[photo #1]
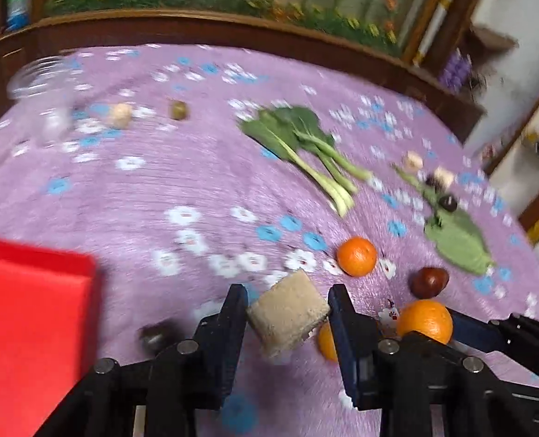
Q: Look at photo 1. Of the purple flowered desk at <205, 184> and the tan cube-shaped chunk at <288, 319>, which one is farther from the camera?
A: purple flowered desk
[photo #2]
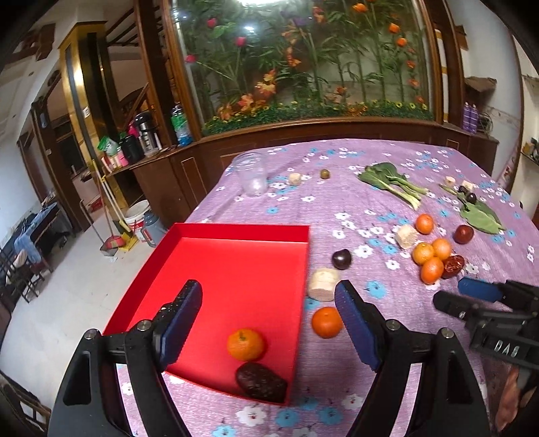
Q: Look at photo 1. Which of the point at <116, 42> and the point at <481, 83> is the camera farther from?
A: point at <481, 83>
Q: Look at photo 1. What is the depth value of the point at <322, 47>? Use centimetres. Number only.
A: 108.8
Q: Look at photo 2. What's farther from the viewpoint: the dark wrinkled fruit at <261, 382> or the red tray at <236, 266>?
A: red tray
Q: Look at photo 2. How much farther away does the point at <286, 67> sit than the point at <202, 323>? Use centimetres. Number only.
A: 80.7
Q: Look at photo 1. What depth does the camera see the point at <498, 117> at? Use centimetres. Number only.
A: 116.9
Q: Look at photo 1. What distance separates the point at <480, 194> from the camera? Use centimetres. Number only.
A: 40.4
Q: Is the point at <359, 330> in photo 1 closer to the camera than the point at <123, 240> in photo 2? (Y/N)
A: Y
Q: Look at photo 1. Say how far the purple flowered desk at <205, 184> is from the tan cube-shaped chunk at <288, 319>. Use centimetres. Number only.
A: 18.4
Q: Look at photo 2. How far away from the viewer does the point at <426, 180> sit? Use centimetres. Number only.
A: 39.1
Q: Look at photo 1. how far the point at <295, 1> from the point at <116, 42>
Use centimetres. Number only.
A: 78.4
